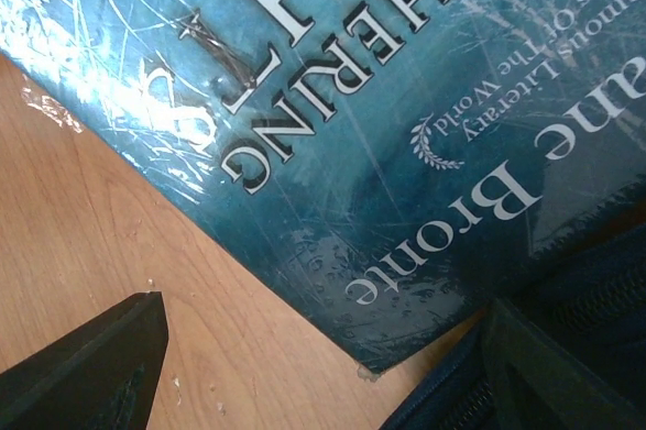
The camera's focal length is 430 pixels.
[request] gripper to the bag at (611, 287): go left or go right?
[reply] right
